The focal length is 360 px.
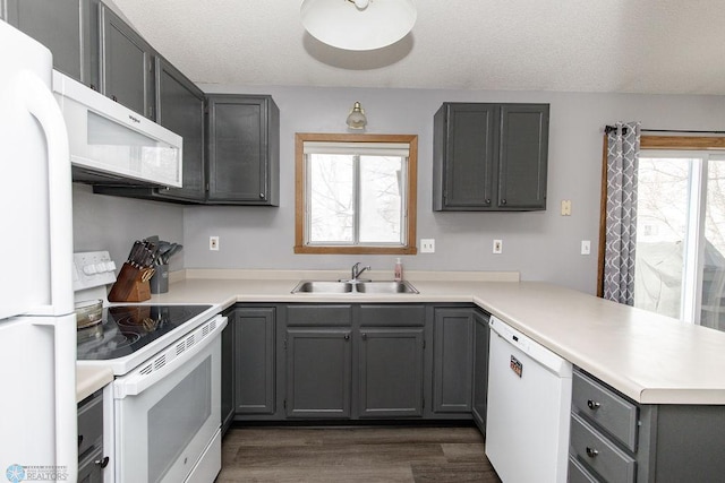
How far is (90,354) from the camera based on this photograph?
1146mm

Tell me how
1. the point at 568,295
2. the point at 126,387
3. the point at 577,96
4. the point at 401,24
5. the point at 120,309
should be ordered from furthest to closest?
the point at 577,96 → the point at 568,295 → the point at 120,309 → the point at 401,24 → the point at 126,387

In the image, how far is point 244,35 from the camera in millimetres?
2287

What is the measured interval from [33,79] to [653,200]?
3741 mm

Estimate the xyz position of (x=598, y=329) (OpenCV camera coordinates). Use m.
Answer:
(0.98, 0.37, 1.49)

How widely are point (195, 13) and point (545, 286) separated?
293 centimetres

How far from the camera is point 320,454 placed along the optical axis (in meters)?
2.08

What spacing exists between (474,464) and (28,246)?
221cm

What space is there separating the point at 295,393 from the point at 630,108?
331 centimetres

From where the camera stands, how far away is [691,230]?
295 centimetres

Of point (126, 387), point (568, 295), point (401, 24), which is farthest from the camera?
point (568, 295)

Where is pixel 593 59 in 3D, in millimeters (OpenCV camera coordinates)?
(1598, -1264, 2484)

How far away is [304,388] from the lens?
2.26 metres

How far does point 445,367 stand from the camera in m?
2.30

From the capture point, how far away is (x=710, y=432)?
3.21ft

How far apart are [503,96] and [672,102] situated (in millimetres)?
1352

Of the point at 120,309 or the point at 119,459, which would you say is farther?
the point at 120,309

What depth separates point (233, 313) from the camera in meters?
2.21

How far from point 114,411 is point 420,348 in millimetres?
1649

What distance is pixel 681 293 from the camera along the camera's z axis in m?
2.97

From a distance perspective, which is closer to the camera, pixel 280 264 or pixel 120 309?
pixel 120 309

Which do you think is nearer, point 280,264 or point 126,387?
point 126,387

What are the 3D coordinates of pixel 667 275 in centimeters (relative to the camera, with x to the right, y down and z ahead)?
(253, 28, 297)
